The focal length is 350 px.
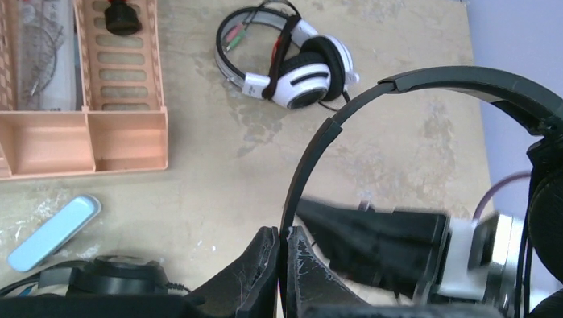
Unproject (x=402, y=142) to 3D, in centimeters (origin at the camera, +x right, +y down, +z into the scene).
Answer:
(23.8, -3.1, 66.8)

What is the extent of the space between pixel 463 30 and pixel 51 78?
80.3cm

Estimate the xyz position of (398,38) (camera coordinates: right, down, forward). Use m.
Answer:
(0.239, -0.246, 0.700)

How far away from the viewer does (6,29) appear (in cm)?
43.6

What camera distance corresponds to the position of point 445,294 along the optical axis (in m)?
0.25

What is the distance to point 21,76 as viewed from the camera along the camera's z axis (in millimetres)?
440

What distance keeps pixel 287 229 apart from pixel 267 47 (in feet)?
1.65

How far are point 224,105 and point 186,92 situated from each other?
5.7cm

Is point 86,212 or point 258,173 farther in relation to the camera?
point 258,173

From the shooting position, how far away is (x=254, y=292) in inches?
2.97

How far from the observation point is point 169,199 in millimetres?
494

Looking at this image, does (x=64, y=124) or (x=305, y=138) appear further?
(x=305, y=138)

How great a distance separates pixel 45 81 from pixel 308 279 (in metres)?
0.47

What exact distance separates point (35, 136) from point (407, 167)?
0.59 m

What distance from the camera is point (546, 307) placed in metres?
0.14

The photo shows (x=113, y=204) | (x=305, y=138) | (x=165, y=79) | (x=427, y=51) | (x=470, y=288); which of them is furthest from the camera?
(x=427, y=51)

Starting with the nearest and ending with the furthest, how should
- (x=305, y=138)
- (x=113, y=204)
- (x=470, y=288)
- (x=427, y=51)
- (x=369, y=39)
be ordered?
(x=470, y=288)
(x=113, y=204)
(x=305, y=138)
(x=369, y=39)
(x=427, y=51)

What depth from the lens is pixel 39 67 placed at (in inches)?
17.12

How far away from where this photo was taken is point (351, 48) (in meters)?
0.65

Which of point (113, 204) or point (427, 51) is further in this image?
point (427, 51)

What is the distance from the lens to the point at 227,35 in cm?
54.2

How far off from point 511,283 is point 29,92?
0.53 metres

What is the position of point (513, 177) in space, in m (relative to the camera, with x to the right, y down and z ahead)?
(0.501, 0.040, 0.709)
